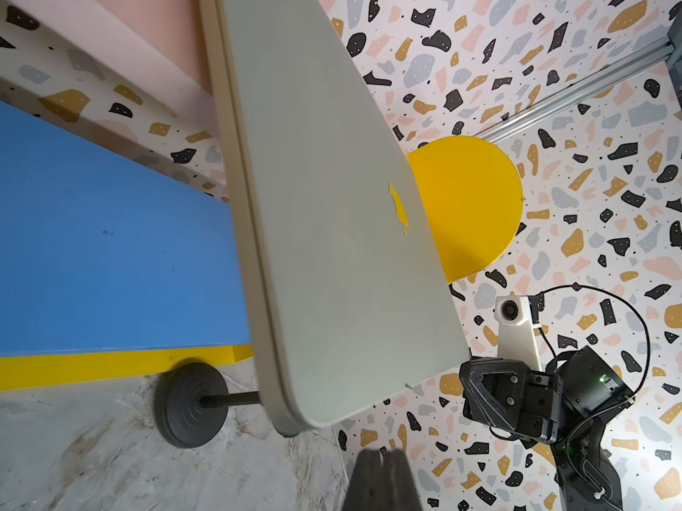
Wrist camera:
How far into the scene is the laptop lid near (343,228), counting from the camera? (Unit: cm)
The depth is 11.1 cm.
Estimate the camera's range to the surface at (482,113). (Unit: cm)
Looks like 69.2 cm.
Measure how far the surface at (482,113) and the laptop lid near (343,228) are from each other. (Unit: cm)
The distance is about 71.0 cm.
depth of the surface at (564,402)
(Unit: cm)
About 34.0 cm from the camera.
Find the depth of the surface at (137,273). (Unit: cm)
I'd estimate 36.1 cm.
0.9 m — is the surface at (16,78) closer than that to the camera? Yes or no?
Yes
